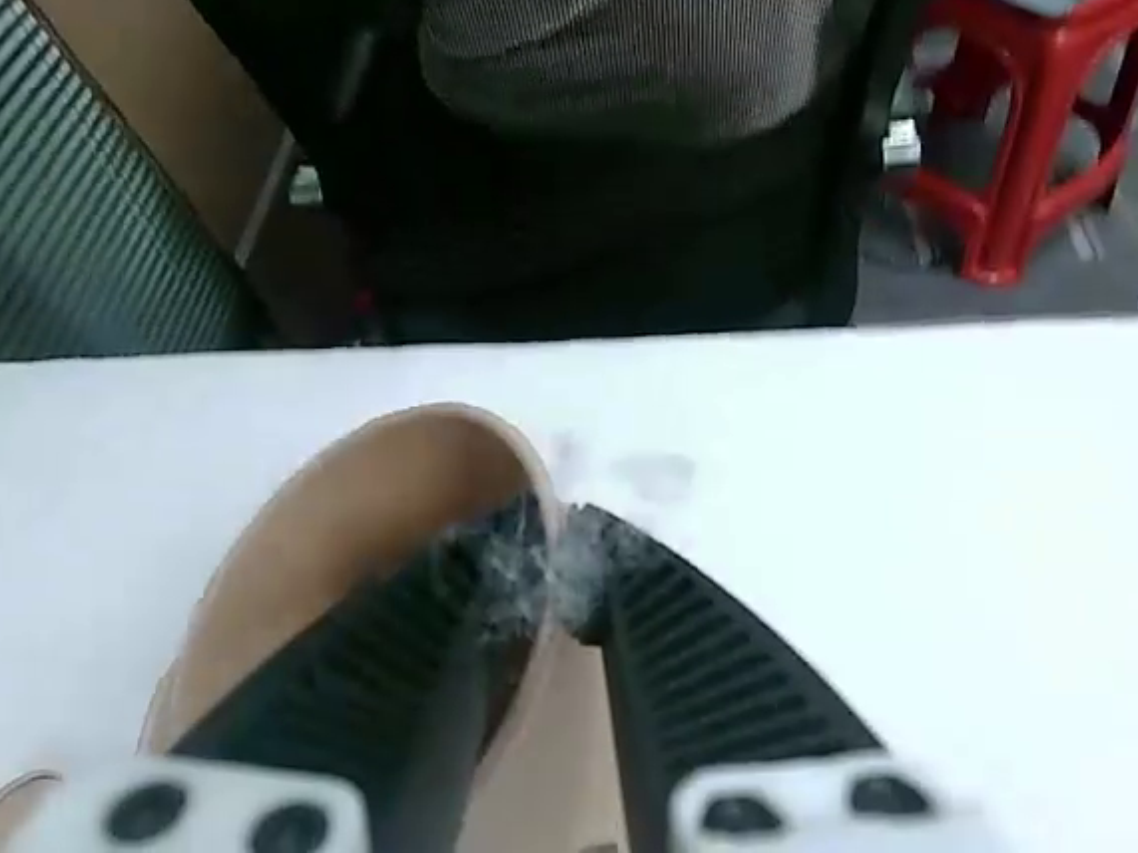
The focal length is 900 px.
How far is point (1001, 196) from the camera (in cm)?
128.4
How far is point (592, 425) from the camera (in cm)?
43.4
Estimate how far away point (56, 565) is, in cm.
42.5
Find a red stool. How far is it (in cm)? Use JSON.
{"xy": [1011, 46], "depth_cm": 115.2}
